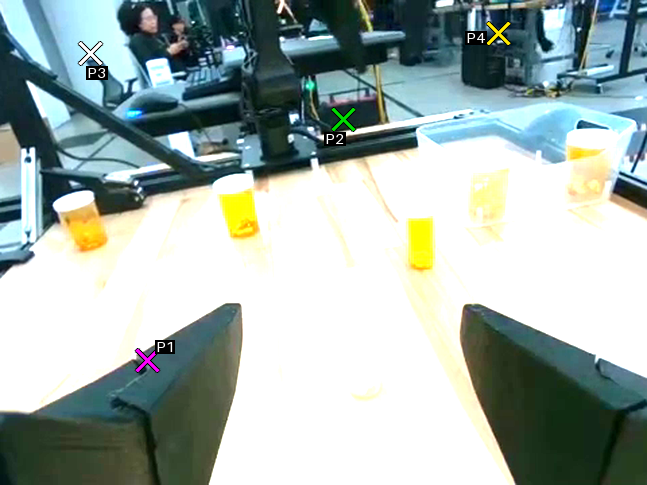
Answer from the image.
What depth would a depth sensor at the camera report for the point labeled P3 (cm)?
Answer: Estimated at 491 cm.
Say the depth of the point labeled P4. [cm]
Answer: About 415 cm from the camera.
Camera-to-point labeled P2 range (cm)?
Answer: Approximately 229 cm.
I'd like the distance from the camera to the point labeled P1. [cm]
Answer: I'd say 7 cm.
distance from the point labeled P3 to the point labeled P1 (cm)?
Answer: Looks like 590 cm.
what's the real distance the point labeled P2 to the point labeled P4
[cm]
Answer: They're about 276 cm apart.
